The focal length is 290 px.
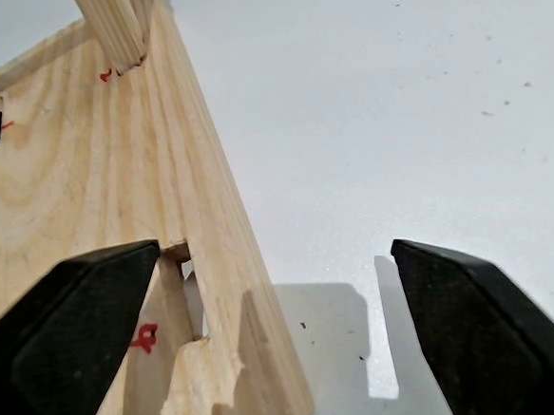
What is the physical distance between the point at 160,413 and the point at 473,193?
135 mm

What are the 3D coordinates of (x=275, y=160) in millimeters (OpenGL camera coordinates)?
(-1, 22, -138)

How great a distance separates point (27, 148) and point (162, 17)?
99 mm

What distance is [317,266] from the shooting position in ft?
0.38

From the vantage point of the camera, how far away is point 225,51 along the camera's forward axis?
17.6 centimetres

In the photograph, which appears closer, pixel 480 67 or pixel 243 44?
pixel 480 67

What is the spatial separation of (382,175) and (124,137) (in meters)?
0.12

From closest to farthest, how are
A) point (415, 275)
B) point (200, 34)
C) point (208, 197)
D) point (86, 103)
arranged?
point (415, 275)
point (208, 197)
point (86, 103)
point (200, 34)

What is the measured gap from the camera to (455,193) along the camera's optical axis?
114 mm

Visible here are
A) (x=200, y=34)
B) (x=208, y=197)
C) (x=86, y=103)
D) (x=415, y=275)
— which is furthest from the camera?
(x=200, y=34)

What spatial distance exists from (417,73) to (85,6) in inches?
5.81

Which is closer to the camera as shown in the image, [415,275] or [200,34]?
[415,275]

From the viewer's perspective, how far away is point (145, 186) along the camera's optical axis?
119 millimetres

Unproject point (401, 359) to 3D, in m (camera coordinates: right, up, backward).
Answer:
(0.042, -0.052, -0.095)

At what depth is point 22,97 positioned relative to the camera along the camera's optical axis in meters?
0.17

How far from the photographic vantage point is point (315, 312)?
0.11 meters

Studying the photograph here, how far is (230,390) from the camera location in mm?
86

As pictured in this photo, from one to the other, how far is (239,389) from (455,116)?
135 mm

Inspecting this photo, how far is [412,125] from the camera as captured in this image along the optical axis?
0.424 feet

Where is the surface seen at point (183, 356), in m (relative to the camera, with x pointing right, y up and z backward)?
(-0.031, -0.050, -0.092)

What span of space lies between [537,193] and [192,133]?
0.14m

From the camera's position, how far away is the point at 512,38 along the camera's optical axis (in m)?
0.13

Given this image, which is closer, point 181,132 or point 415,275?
point 415,275
